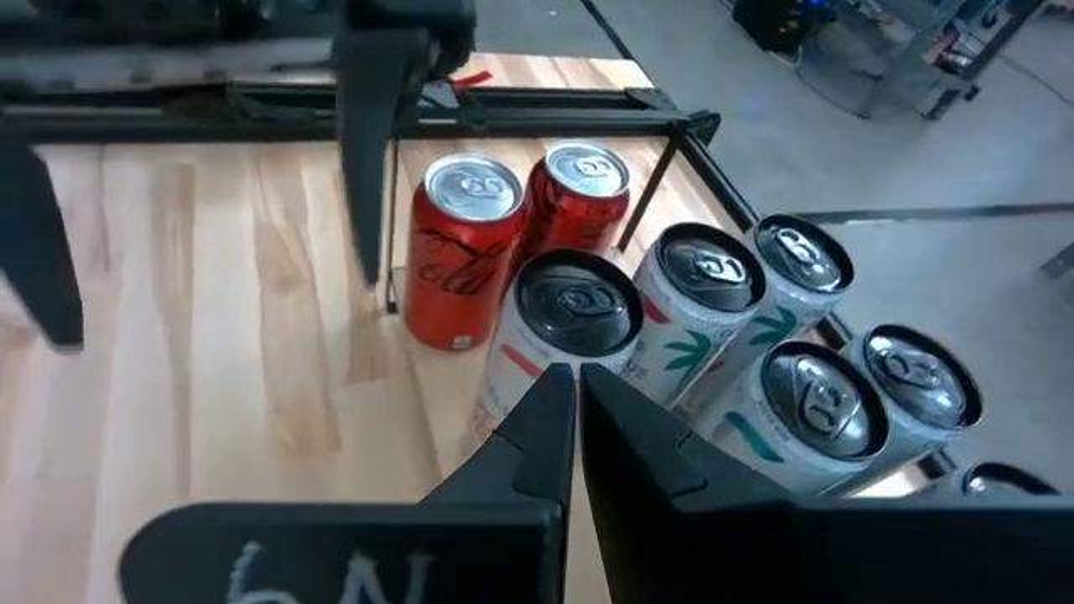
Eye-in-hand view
110 millimetres of clearance, enough for the red cola can @ (467, 217)? Return JSON.
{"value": true}
Which one is closer to the lens, the tall can @ (796, 420) or the red cola can @ (467, 217), in this image? Return JSON.
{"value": "tall can"}
Next: overall length of the red cola can @ (467, 217). Answer in mm. Return JSON.
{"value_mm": 124}
